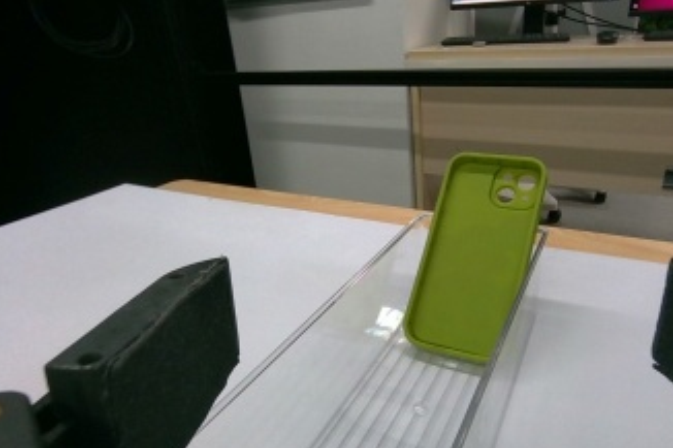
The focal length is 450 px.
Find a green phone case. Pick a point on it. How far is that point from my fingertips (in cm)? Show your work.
Where the fingertips would meet: pixel (439, 271), depth: about 11.2 cm
Green phone case: pixel (477, 254), depth: about 32.2 cm
Ahead = object depth - fingertip depth = 32.2 - 11.2 = 21.0 cm
Right of the fingertips: about 4.4 cm
Down from the fingertips: about 0.1 cm
Distance = sqrt(ahead^2 + right^2 + down^2) = sqrt(21.0^2 + 4.4^2 + 0.1^2) = 21.5 cm
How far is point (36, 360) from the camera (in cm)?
32.8
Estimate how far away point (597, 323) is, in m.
0.333
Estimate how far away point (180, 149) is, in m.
1.612
